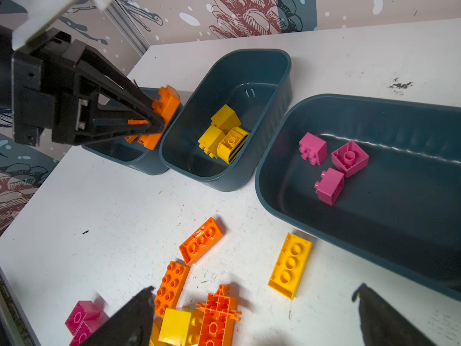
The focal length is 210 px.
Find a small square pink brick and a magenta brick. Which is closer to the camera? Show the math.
Small square pink brick: pixel (311, 145), depth ≈ 27.7 cm
Magenta brick: pixel (85, 311), depth ≈ 30.5 cm
Depths: 27.7 < 30.5
Answer: small square pink brick
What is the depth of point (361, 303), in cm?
9.2
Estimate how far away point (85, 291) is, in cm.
35.0
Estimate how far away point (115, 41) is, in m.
0.689
